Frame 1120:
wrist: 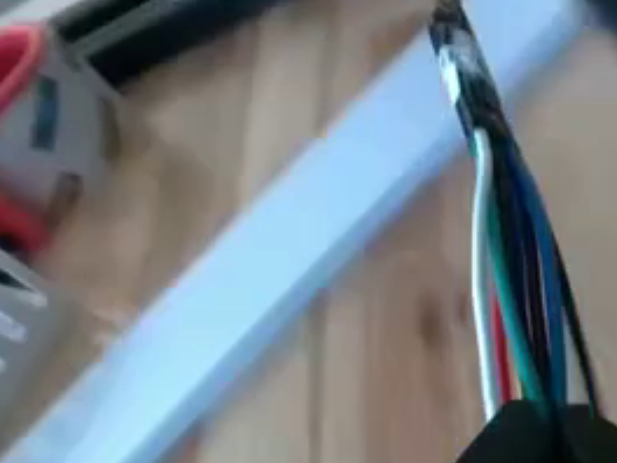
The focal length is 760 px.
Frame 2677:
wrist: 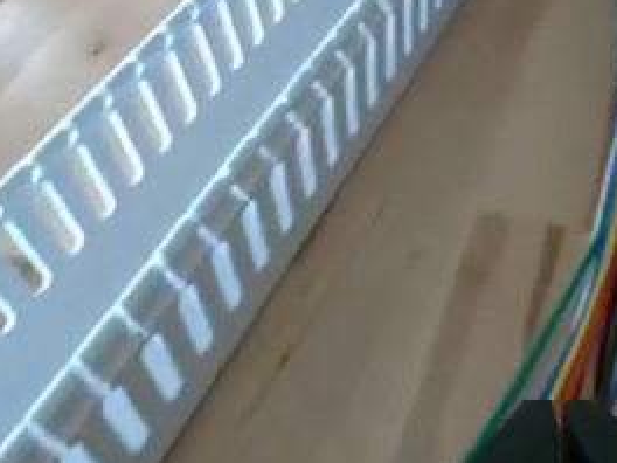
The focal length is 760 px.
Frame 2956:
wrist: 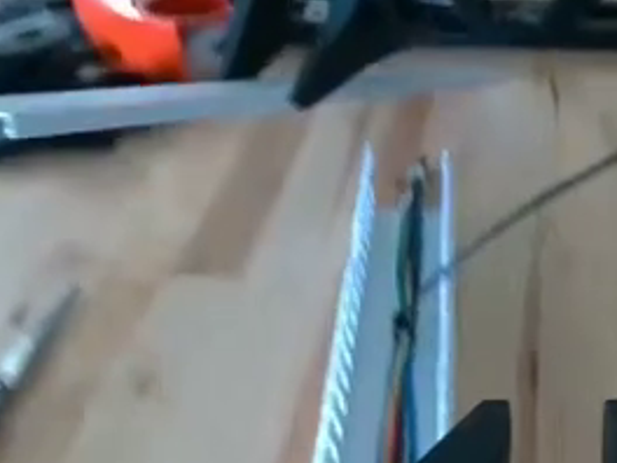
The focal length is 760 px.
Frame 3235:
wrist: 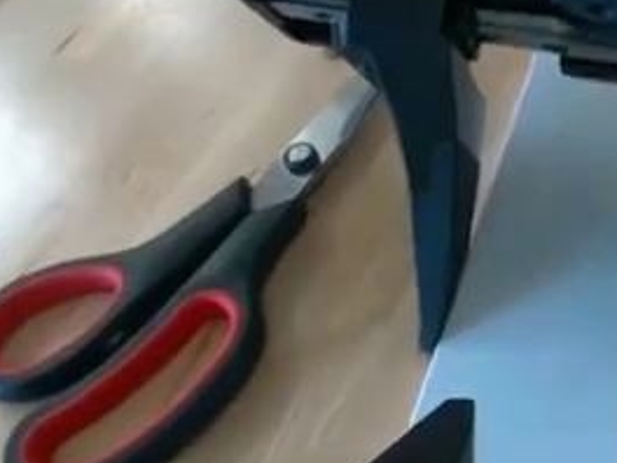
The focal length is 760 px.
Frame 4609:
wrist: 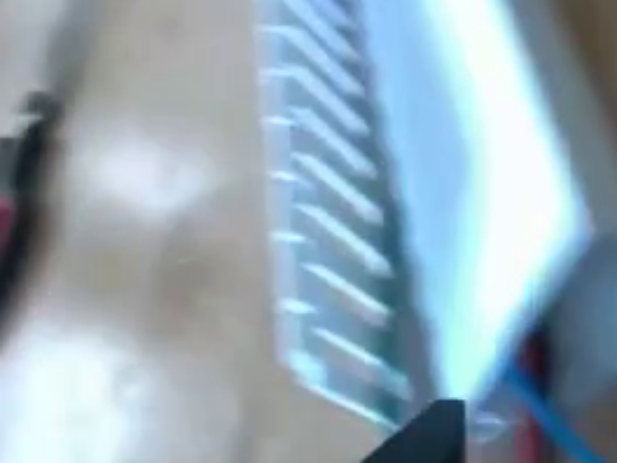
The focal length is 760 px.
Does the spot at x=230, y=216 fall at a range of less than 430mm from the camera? yep
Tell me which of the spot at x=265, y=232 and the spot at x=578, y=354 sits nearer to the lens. the spot at x=578, y=354
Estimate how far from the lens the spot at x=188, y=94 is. 280mm
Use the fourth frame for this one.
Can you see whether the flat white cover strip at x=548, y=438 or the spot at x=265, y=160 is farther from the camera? the spot at x=265, y=160
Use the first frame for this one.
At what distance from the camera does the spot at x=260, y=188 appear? 317mm
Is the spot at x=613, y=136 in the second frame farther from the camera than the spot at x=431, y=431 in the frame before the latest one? yep
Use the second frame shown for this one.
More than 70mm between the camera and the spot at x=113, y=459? yep
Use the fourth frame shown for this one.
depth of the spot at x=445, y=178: 182mm
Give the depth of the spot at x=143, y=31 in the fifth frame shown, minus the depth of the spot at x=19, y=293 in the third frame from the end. -151mm
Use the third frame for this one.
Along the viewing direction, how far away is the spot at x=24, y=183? 585mm
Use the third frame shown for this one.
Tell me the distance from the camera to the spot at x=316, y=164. 553mm
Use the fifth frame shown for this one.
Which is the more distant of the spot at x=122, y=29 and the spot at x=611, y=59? the spot at x=122, y=29
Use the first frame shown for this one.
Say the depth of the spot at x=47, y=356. 328mm
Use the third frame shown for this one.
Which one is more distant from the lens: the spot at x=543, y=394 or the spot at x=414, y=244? the spot at x=414, y=244
